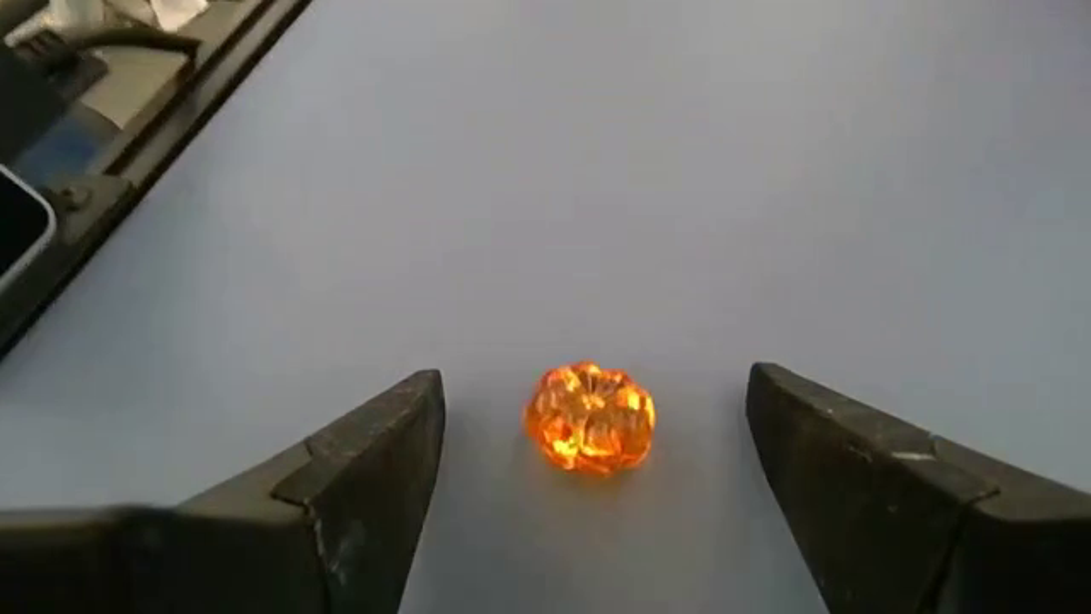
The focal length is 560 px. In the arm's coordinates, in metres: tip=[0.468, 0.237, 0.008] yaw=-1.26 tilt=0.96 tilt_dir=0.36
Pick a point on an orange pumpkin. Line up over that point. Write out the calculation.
Orange pumpkin: pixel (590, 415)
Going straight down, the gripper lands at: (595, 398)
Offset right in the image ≈ -0.001 m
Offset up in the image ≈ -0.007 m
Image right, in the arm's axes = (cos(yaw), sin(yaw)) = (cos(-1.26), sin(-1.26)) = (0.306, -0.952)
Image up, in the arm's axes = (-sin(yaw), cos(yaw)) = (0.952, 0.306)
Move = offset right * image right + offset up * image up = -0.001 * (0.306, -0.952) + (-0.007) * (0.952, 0.306) = (-0.007, -0.001) m
Target = tip + move = (0.468, 0.237) + (-0.007, -0.001) = (0.461, 0.236) m
Length of the move = sqrt((-0.007)^2 + (-0.001)^2) = 0.007 m
Lined up before the move (within 0.02 m)? 0.007 < 0.02, so yes
